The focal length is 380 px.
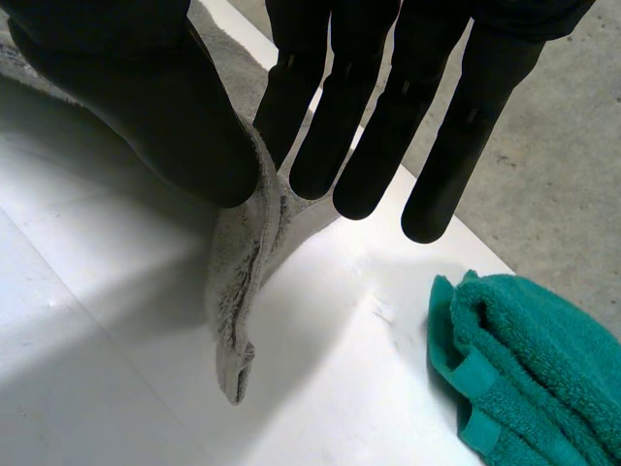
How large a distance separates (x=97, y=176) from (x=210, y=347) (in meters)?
0.104

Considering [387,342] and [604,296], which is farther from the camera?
[604,296]

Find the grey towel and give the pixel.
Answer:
(238, 290)

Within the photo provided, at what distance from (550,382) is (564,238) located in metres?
0.422

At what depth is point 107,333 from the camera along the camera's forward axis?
0.147 m

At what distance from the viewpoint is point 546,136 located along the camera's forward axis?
1.733 feet

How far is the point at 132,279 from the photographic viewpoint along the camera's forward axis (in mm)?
166

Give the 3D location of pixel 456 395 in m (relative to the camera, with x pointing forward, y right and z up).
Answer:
(0.259, 0.102, -0.113)

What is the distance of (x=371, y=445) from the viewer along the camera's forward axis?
189mm

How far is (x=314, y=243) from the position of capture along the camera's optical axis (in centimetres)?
28.0

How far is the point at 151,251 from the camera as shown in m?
0.181

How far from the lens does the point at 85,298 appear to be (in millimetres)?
149

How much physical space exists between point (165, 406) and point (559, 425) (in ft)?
0.689

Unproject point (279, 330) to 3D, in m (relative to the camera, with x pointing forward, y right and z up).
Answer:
(0.203, -0.014, -0.053)

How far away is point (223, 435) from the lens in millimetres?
147

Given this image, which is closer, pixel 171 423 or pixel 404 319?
pixel 171 423

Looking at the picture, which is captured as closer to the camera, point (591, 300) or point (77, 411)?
point (77, 411)
